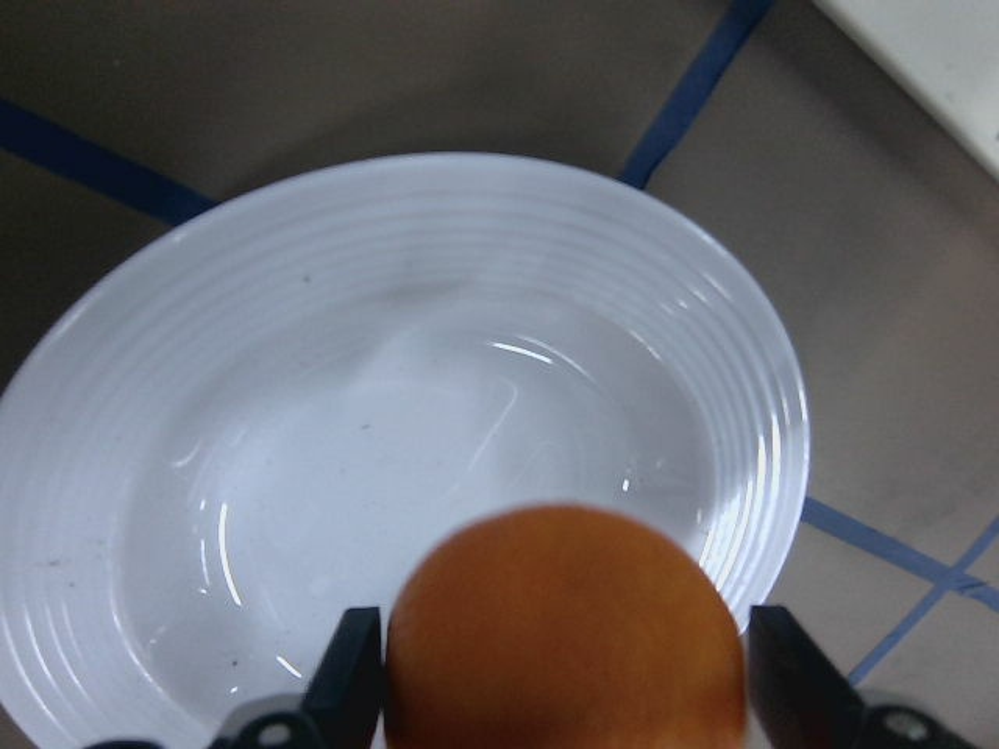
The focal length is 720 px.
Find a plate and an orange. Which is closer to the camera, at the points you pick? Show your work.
Plate: pixel (376, 354), depth: about 19.4 cm
Orange: pixel (556, 628), depth: about 14.5 cm
Compare the depths: 14.5 < 19.4
Closer: orange
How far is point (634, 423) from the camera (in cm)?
21.9
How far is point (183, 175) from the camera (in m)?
0.175
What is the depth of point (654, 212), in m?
0.177
